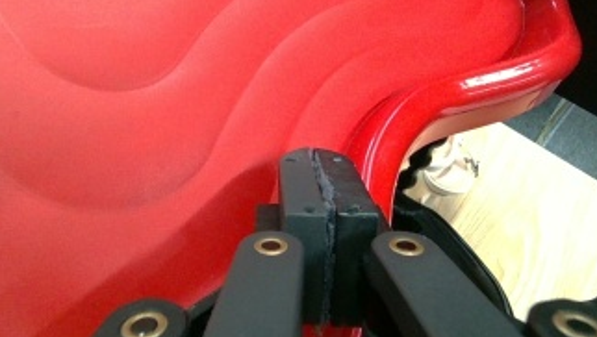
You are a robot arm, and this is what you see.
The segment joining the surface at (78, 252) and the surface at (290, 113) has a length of 7.4 cm.
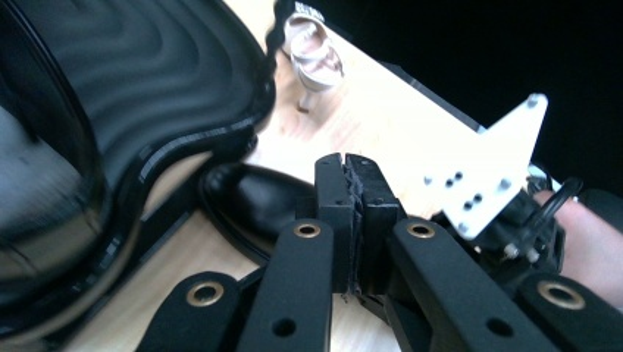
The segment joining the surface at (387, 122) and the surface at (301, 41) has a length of 17.6 cm.
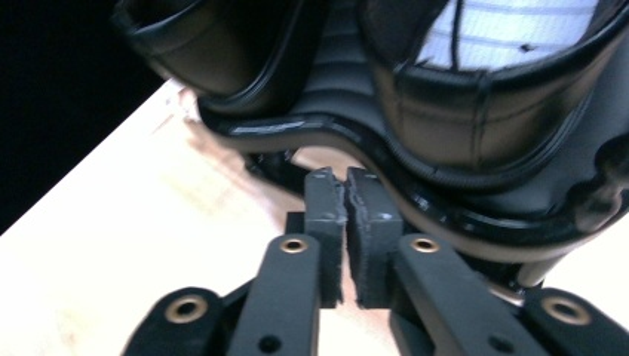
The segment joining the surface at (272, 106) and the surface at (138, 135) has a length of 31.1 cm.
